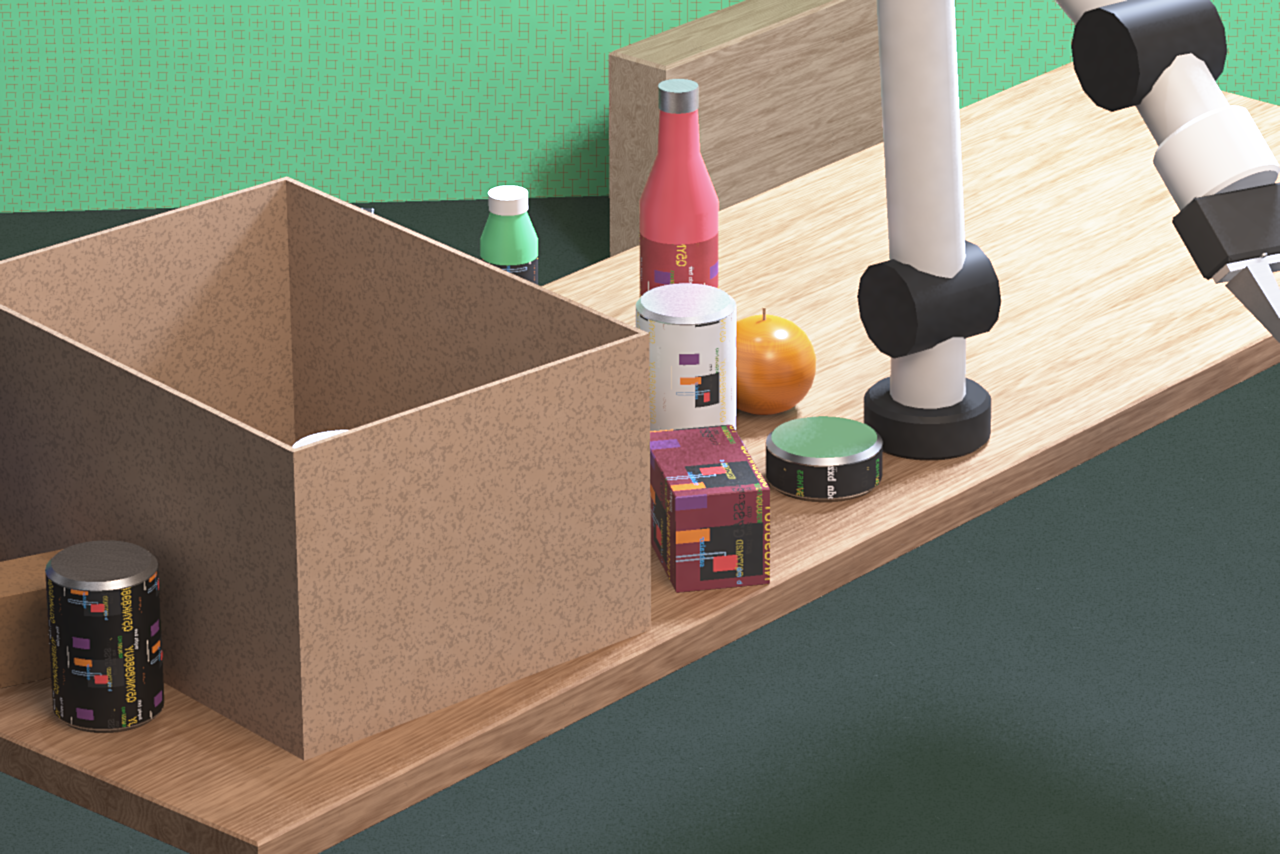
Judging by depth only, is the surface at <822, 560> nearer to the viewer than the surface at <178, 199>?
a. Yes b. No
a. Yes

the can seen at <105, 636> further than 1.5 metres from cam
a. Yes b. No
a. Yes

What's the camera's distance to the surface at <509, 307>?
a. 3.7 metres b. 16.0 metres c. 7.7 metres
a. 3.7 metres

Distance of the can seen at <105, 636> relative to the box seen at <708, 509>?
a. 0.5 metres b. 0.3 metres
a. 0.5 metres

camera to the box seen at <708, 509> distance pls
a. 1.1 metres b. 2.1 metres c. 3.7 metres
c. 3.7 metres

